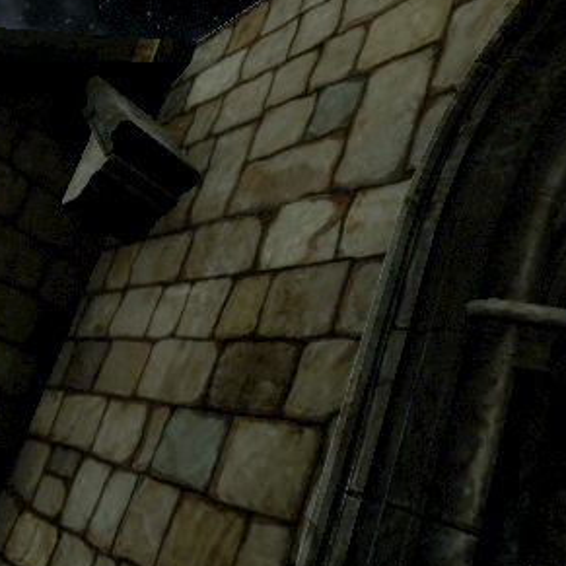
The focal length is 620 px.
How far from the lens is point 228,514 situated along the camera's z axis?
7.80 ft

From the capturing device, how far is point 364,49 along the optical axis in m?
3.33

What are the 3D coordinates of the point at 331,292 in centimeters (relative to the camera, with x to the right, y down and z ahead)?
(18, 5, 262)

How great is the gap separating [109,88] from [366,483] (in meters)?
3.34

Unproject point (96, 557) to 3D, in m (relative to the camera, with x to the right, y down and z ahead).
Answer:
(-0.89, 1.32, 2.77)

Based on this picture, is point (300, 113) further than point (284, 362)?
Yes

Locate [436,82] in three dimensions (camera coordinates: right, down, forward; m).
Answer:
(0.60, -0.81, 2.83)

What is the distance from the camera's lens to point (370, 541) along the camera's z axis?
6.56 feet

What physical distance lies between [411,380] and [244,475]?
2.47ft

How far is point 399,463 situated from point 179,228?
2.21 m

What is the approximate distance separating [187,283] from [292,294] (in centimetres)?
85

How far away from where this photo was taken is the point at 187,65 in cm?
488

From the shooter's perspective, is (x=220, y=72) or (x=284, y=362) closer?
(x=284, y=362)

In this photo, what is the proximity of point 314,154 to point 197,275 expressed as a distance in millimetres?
855

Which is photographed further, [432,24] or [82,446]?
[82,446]

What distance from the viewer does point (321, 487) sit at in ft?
6.86

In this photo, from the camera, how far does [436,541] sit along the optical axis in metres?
2.00

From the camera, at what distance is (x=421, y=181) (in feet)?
8.23

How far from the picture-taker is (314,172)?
310 centimetres

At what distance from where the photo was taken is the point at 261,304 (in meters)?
2.88

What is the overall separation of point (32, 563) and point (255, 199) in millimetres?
2324

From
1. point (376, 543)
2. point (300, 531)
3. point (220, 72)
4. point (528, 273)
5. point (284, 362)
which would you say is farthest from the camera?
point (220, 72)

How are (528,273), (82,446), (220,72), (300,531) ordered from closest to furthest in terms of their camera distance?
(300,531), (528,273), (82,446), (220,72)
